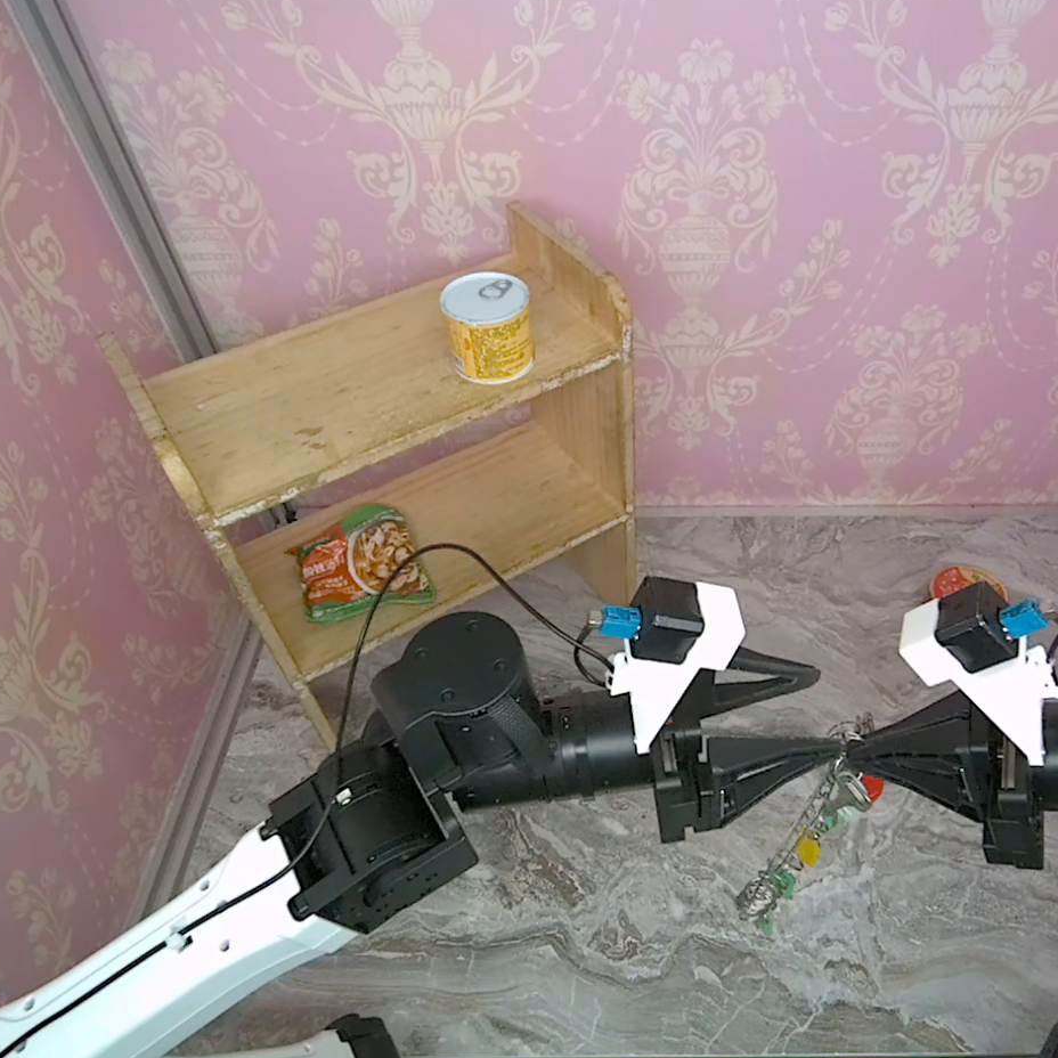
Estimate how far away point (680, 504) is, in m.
1.266
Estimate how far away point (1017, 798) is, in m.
0.404
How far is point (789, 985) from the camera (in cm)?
82.0
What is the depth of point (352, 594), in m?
0.861
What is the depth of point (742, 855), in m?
0.904
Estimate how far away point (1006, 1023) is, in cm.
79.7
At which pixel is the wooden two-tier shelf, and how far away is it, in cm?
(372, 473), 68.9 cm
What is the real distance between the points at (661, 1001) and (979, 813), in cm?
47.3
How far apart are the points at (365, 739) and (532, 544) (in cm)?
47.3
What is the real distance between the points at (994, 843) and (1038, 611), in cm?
13.1
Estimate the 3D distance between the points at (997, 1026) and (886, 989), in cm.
10.4
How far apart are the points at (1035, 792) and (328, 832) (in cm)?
35.5
